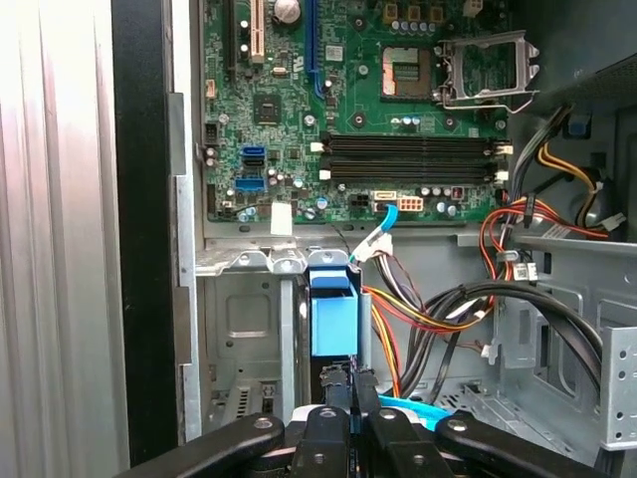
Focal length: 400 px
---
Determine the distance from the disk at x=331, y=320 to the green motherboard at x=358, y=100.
8.0 inches
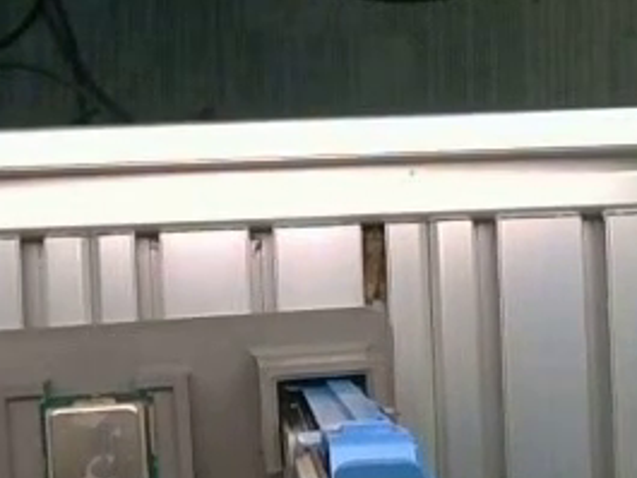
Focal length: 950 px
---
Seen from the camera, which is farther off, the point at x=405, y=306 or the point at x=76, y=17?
The point at x=76, y=17
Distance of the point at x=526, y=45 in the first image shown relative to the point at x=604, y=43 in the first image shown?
2.7 inches
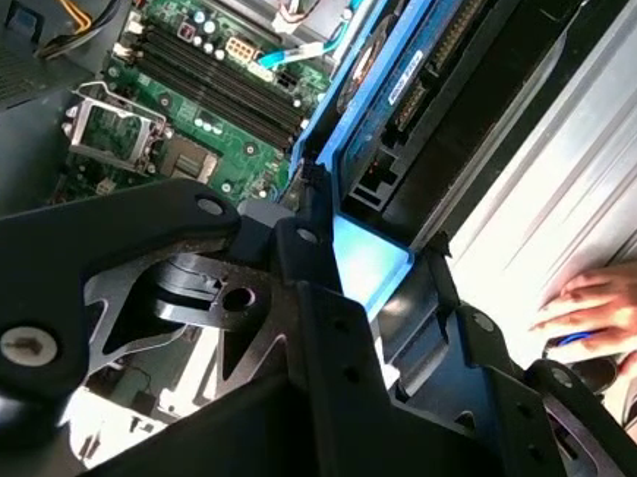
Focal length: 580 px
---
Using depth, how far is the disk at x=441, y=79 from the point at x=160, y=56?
13.8 inches
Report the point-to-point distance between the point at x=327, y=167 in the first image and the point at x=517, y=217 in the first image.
6.4 inches
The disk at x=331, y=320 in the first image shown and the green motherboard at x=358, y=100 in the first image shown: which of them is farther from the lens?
The green motherboard
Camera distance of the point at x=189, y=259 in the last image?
4.0 inches
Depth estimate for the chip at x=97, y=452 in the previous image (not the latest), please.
12.0 inches
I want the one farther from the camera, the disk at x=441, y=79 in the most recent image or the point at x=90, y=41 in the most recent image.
The point at x=90, y=41 in the most recent image
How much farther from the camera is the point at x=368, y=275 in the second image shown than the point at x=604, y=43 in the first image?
3.9 inches
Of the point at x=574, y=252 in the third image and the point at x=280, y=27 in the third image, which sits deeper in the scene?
The point at x=574, y=252 in the third image
